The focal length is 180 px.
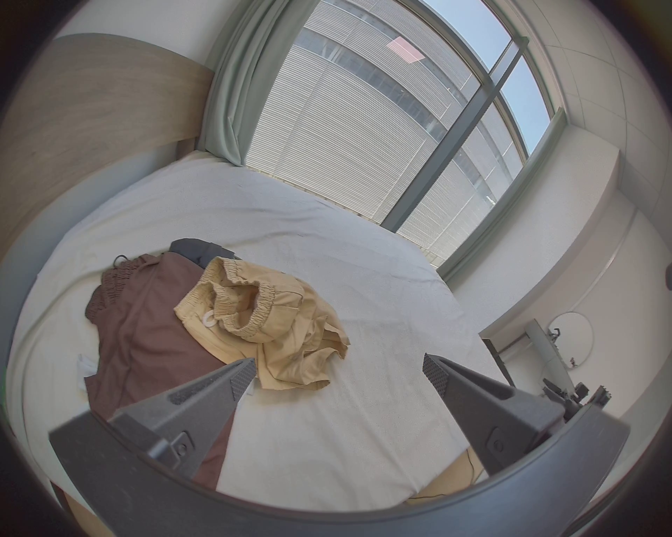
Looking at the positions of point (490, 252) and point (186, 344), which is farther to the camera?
point (490, 252)

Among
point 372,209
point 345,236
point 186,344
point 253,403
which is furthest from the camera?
point 372,209

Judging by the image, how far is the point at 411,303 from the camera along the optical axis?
783 mm

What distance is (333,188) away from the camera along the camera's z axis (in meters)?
1.329

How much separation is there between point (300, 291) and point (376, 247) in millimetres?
798

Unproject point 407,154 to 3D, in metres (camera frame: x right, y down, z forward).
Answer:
(0.577, -0.922, 1.248)

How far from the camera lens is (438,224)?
166.2cm

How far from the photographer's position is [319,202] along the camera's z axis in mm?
1130

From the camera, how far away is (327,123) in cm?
99.5

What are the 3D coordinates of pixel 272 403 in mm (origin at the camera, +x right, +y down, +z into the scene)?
(-110, 236, 263)

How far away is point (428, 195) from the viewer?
1424mm

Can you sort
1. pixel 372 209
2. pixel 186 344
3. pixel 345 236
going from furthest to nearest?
pixel 372 209
pixel 345 236
pixel 186 344

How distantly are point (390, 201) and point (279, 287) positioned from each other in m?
1.498

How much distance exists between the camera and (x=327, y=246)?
75.7cm

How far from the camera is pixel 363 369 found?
1.350 feet

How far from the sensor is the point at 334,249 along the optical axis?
2.507ft

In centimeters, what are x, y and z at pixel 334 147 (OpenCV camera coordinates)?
(-1.0, -84.1, 111.7)

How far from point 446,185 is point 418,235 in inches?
21.78

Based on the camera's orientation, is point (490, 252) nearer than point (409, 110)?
No

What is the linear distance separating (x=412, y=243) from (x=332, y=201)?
0.885 metres

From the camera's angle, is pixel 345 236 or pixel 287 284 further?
pixel 345 236

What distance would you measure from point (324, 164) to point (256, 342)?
125.4cm

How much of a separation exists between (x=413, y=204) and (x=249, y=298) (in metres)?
1.499
